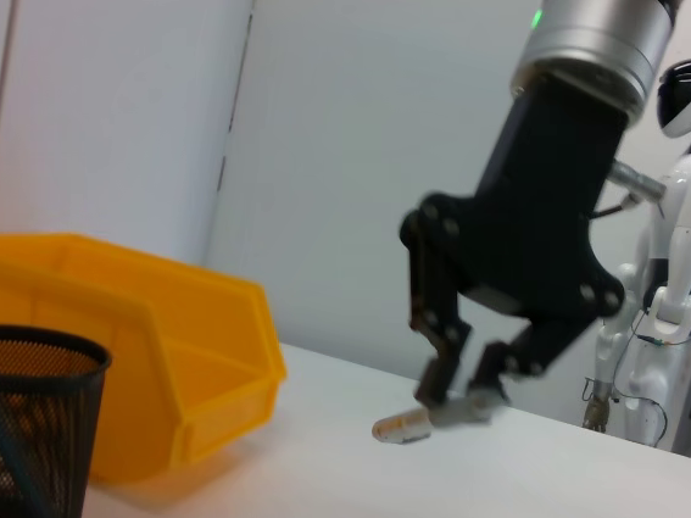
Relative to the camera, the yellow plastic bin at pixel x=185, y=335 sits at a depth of 57.0 cm.
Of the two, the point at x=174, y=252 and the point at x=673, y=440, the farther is the point at x=673, y=440.
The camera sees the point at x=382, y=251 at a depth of 88.2 cm.
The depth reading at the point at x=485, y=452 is 65.2 cm.
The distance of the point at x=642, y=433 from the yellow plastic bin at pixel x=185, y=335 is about 145.5 cm.
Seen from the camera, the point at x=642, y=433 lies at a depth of 173.1 cm.
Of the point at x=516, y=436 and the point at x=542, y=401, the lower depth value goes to the point at x=516, y=436.
